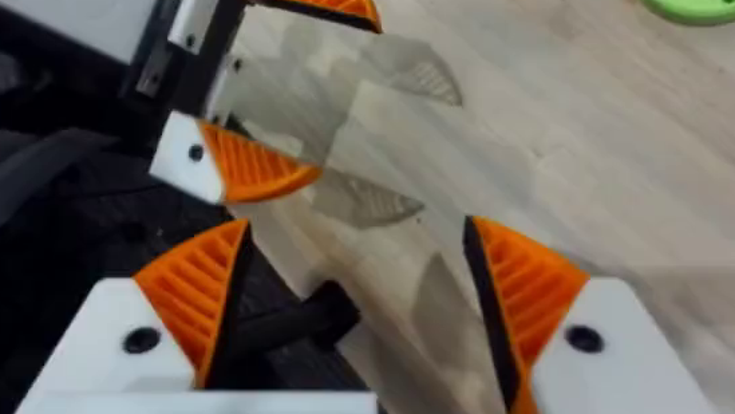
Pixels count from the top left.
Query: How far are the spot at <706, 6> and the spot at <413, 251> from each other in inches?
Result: I get 10.4 inches.
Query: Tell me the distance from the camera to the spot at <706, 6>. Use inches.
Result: It's 12.8 inches away.
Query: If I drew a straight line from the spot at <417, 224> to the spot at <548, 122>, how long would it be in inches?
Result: It's about 5.1 inches.
